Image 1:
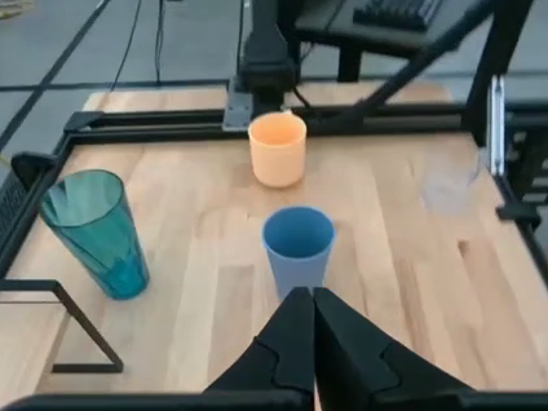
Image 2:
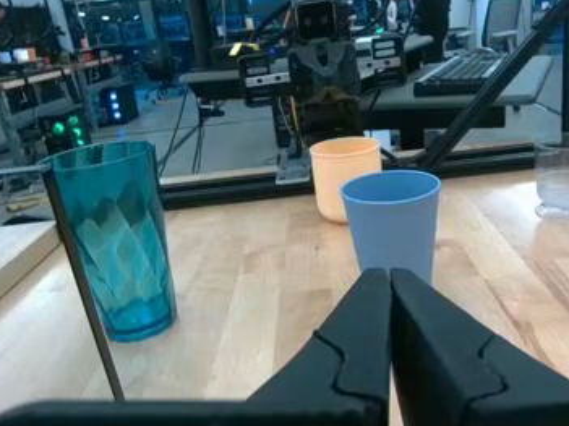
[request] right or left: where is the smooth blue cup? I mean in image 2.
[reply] right
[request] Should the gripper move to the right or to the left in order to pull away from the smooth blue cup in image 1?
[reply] right
